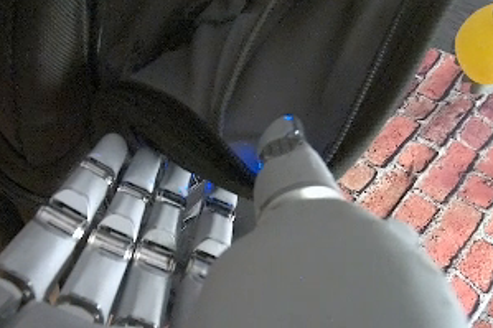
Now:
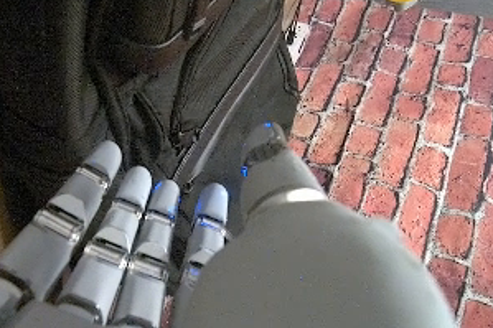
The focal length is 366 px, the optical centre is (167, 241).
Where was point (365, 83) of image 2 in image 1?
[438, 149]
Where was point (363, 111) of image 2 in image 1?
[426, 179]
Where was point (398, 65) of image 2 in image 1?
[482, 140]
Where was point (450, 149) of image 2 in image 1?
out of view
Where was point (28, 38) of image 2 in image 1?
[4, 54]
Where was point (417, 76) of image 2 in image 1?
out of view
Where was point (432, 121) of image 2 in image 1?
out of view
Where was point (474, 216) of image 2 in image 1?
out of view
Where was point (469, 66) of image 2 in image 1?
out of view
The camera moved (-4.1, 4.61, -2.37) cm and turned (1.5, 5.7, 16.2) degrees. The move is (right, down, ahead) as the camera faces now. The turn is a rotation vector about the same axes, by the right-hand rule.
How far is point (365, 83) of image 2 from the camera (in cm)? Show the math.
In image 1: (438, 149)
Lens distortion: small, but non-square pixels can throw off triangulation
Depth ≈ 93.2 cm
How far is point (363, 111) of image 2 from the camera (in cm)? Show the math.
In image 1: (426, 179)
Lens distortion: small, but non-square pixels can throw off triangulation
Depth ≈ 88.3 cm
